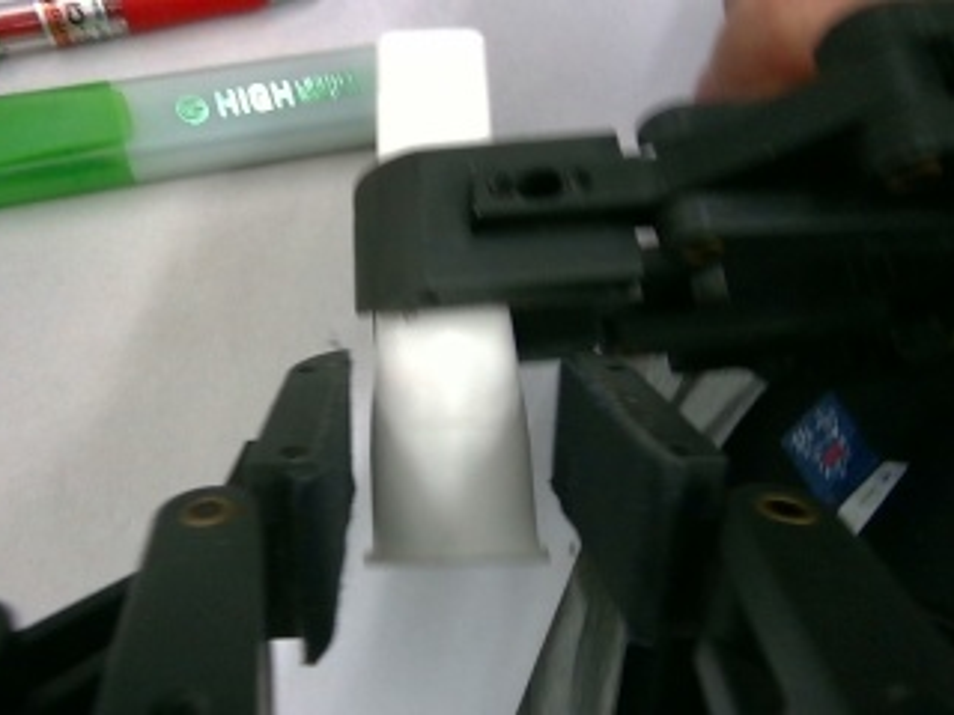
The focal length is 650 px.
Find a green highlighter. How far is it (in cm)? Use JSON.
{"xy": [102, 135], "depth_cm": 15.0}
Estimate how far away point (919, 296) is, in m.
0.110
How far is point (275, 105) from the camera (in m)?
0.161
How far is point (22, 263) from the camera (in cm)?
15.4
